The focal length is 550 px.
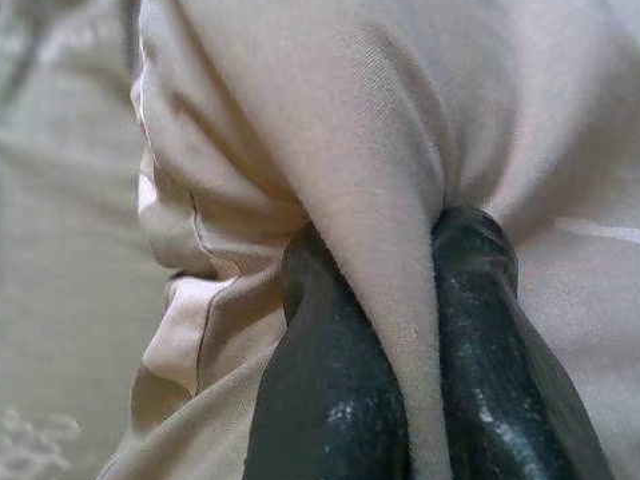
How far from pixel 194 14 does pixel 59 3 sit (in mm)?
267

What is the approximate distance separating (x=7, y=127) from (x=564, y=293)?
0.29 m

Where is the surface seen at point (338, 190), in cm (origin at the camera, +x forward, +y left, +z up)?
(6.8, -0.3, 0.6)

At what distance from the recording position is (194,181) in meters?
0.11

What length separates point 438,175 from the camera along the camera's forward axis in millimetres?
79

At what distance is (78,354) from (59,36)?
17.5 cm

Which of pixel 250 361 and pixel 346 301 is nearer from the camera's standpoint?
pixel 346 301

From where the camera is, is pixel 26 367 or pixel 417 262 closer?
pixel 417 262

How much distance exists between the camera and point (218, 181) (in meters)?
0.11

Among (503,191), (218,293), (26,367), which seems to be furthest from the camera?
(26,367)

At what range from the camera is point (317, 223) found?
7.1 cm

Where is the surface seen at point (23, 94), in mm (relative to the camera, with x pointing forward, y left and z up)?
(294, 157, 78)

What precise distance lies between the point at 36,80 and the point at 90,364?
155 mm

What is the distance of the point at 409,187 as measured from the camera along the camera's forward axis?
0.227ft

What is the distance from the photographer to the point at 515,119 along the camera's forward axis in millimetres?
99

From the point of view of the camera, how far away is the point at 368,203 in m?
0.07

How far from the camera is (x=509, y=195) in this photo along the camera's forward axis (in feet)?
0.32

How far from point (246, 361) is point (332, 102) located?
63 millimetres

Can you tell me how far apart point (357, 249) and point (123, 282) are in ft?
0.77

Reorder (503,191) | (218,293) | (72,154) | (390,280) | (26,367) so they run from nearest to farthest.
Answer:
(390,280), (503,191), (218,293), (26,367), (72,154)

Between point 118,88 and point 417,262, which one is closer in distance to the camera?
point 417,262

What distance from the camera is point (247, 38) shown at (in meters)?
0.08

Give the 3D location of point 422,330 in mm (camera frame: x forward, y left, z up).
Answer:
(60, -12, -10)
